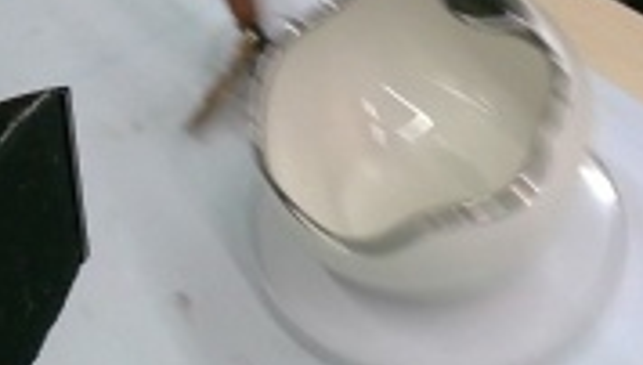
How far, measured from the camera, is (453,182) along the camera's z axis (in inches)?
12.77

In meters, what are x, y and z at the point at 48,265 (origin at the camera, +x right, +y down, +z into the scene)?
(-0.030, 0.009, 0.088)

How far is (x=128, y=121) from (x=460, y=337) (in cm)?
21.6

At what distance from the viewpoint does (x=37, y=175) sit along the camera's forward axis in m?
0.09

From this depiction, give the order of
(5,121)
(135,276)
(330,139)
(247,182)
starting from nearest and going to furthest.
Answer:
(5,121), (330,139), (135,276), (247,182)

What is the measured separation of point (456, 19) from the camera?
0.31 m

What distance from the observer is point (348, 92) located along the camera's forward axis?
339 mm

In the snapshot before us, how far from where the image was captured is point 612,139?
0.39m

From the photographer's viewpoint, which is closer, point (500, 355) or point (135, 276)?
point (500, 355)

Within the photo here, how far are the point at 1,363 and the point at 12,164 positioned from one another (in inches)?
0.77

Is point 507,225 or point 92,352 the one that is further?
point 92,352

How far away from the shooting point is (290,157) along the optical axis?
32.0cm

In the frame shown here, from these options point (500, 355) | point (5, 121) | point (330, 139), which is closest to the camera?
point (5, 121)

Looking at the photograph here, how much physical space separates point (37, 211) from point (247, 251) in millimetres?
280

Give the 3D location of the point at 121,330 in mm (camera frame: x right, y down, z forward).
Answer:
(-86, 63, 343)

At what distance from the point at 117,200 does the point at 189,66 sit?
99 millimetres

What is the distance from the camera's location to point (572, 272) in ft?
1.07

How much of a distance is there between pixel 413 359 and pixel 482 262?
0.06 m

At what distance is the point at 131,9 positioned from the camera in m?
0.49

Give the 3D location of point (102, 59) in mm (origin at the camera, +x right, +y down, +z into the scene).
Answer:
(-130, -73, 460)

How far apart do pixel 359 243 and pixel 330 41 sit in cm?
10.1

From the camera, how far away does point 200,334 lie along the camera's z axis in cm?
33.9

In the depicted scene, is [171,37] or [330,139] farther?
[171,37]
